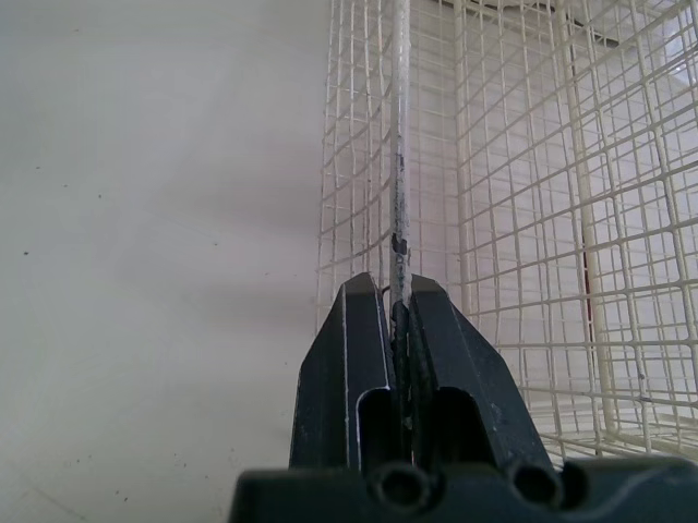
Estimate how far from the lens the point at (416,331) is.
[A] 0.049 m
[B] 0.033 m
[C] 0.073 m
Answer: [C]
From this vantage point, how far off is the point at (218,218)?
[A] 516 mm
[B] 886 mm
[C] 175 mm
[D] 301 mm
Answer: [C]
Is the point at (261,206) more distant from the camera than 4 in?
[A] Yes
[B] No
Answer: [A]
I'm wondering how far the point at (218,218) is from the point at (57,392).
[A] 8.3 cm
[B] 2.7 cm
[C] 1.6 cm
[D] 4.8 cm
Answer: [A]
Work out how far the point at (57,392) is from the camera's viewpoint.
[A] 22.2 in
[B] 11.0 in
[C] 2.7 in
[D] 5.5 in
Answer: [D]
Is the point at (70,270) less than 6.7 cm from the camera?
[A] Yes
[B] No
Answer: [B]
